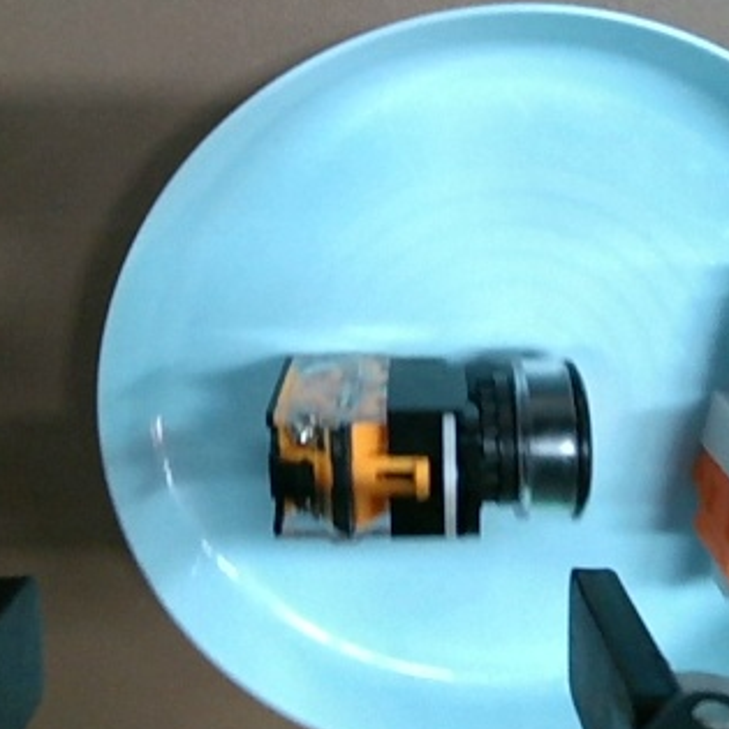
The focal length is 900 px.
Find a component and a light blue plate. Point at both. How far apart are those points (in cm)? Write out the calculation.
Component: pixel (396, 445), depth ≈ 18.2 cm
Light blue plate: pixel (577, 183), depth ≈ 20.1 cm
Offset in the image plane ≈ 6.8 cm
Depth offset = 20.1 - 18.2 = 1.9 cm
Total distance = √(offset in the image plane² + depth offset²) = √(6.8² + 1.9²) = 7.1 cm
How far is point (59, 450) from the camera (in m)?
0.22
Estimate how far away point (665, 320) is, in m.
0.21
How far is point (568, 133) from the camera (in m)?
0.20
